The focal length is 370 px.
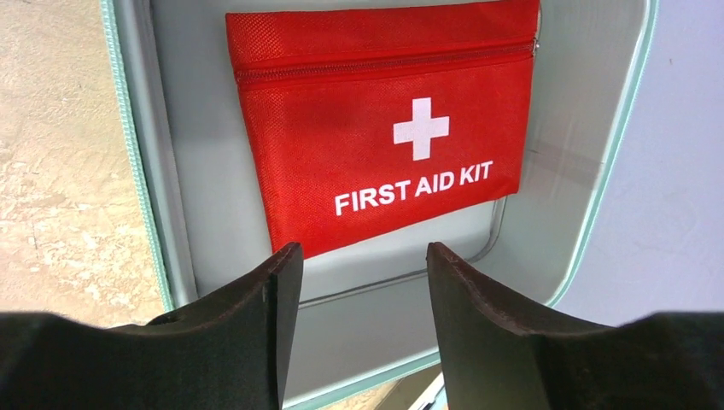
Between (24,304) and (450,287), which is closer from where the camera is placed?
(450,287)

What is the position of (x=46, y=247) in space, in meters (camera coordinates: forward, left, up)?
(0.183, 0.161, -0.018)

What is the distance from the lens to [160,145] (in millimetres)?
118

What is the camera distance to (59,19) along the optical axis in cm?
15.4

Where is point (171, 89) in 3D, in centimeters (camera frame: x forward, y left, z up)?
(17.5, 9.4, 5.8)

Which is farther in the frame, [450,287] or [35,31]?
[35,31]

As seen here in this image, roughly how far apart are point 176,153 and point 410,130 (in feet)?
0.41

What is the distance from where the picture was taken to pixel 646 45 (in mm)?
198

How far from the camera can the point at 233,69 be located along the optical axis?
17.4 cm

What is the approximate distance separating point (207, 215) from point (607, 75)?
9.55 inches

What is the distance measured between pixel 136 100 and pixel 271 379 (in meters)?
0.09

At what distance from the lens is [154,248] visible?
12.6 centimetres

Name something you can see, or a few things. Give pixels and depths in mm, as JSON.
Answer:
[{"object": "red first-aid pouch", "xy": [384, 128], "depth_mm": 208}]

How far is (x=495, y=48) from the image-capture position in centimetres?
21.9

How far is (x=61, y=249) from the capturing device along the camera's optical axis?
0.19 metres

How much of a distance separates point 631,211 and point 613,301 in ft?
0.29

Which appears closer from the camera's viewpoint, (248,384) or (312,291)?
(248,384)

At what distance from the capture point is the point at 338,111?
0.20m
